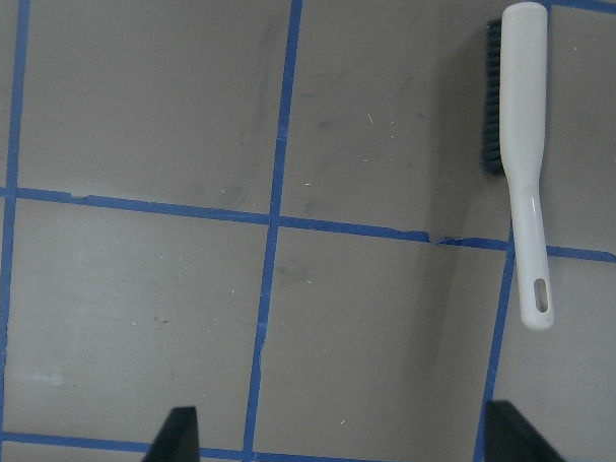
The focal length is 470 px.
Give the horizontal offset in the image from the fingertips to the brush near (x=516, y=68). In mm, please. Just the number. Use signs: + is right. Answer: 166
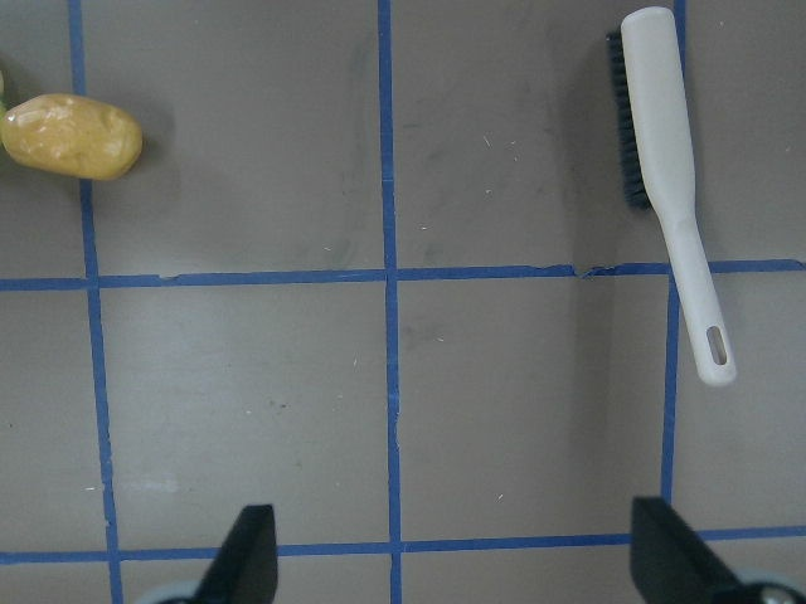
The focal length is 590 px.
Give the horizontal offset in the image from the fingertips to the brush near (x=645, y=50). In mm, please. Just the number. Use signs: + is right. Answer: 158
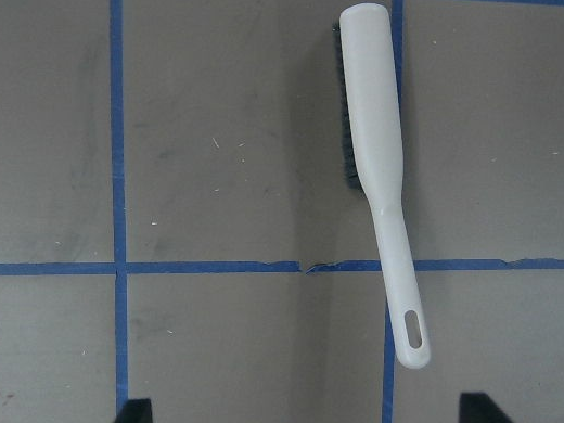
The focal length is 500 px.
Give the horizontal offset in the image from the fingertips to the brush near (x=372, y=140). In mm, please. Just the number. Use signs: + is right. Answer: 68
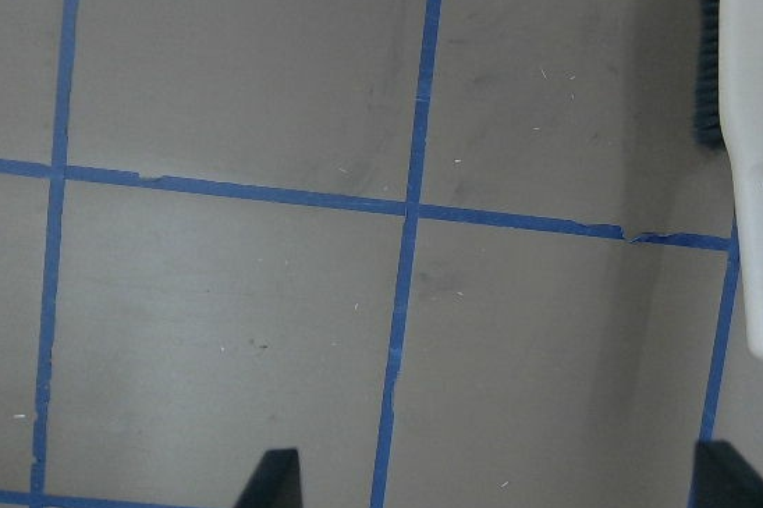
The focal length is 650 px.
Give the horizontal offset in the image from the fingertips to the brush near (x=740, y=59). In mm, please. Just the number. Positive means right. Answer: 171
